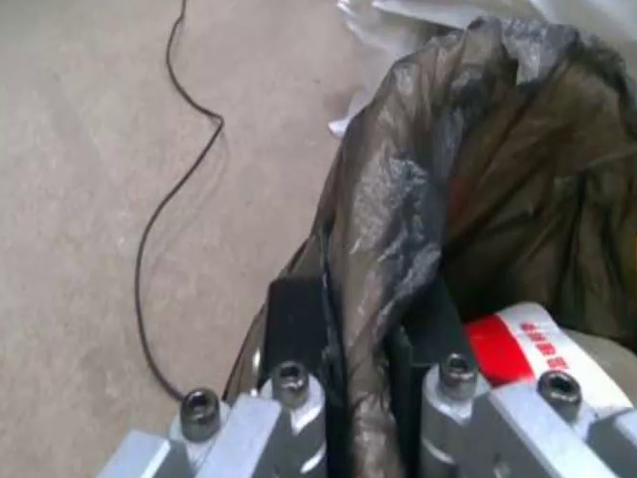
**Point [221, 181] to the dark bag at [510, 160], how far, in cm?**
About 71.7 cm

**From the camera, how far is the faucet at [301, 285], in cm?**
Not in the image

